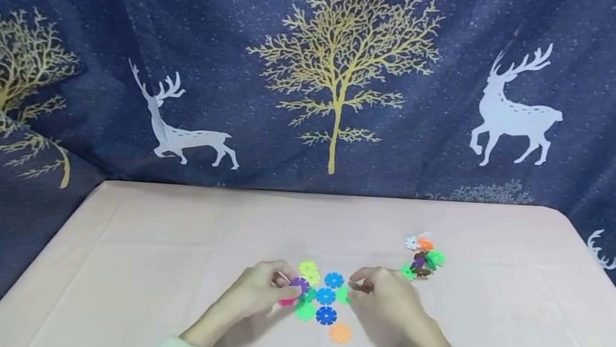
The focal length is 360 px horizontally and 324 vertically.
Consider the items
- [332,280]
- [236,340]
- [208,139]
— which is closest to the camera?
[236,340]

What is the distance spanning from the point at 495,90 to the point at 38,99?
750mm

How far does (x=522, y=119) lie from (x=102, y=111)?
0.767 m

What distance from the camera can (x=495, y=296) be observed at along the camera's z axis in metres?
0.574

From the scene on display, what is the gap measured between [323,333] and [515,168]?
0.514 m

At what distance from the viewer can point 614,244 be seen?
2.333 feet

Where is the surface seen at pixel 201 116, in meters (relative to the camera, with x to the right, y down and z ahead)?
(-0.179, -0.105, 0.618)

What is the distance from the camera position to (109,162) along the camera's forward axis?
0.750 meters

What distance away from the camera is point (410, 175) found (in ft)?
2.401

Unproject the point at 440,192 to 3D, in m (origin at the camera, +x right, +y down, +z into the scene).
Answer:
(0.285, 0.046, 0.769)

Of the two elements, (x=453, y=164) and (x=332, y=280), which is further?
(x=453, y=164)

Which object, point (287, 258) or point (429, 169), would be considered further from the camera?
point (429, 169)

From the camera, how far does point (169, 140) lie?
2.170 ft

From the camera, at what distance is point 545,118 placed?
64.3 centimetres

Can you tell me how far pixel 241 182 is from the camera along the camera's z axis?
0.775 metres

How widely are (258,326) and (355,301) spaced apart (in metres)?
0.152

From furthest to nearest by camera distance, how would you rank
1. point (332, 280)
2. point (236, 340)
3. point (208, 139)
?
point (208, 139) > point (332, 280) > point (236, 340)

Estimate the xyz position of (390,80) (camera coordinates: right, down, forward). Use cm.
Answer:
(13.6, -17.0, 60.3)

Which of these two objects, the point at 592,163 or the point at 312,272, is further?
the point at 592,163

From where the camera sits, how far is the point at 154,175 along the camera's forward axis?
0.798 meters

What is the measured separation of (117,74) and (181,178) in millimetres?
249

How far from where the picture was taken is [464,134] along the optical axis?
68.7 cm

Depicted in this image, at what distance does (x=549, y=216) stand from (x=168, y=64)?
797mm
